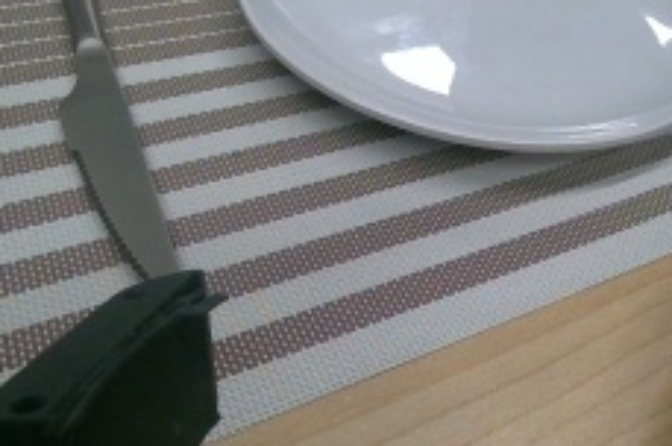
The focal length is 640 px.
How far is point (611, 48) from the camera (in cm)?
27.7
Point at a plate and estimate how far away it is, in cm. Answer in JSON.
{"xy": [479, 22], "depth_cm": 27.6}
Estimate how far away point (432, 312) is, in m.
0.180
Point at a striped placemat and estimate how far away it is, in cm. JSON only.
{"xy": [382, 239], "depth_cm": 19.5}
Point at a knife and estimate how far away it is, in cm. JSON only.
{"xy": [95, 121], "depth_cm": 20.3}
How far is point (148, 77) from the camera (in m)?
0.227
